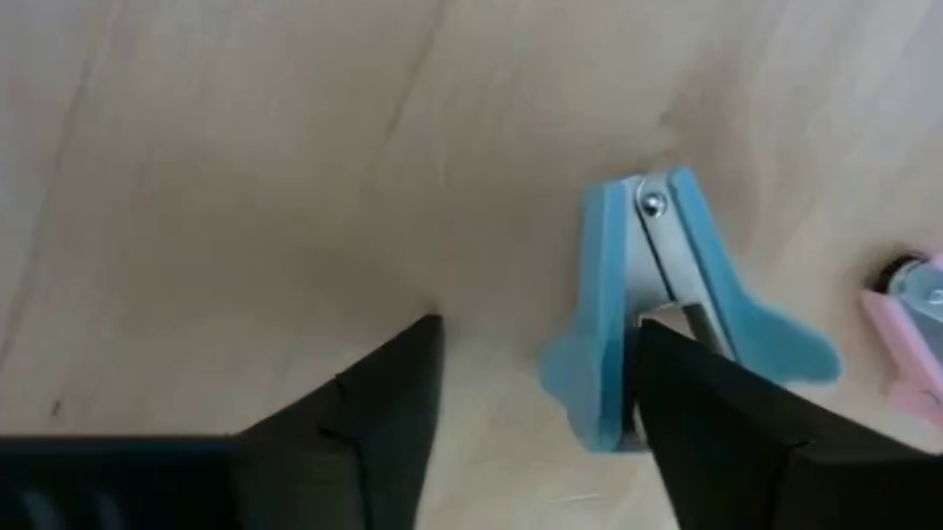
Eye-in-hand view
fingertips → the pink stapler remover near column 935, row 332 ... 4in
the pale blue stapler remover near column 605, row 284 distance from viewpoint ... 4in
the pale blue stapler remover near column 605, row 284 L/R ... right
